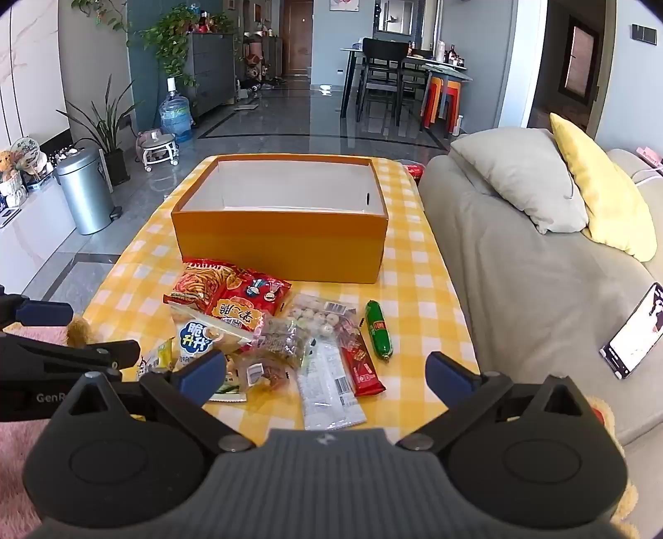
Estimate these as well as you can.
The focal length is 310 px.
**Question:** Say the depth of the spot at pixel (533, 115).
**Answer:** About 7.8 ft.

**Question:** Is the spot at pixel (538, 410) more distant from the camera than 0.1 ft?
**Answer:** yes

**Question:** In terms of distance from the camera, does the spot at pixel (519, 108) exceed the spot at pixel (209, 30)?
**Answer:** no

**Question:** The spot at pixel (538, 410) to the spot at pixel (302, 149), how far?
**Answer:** Roughly 7.3 ft in a straight line.

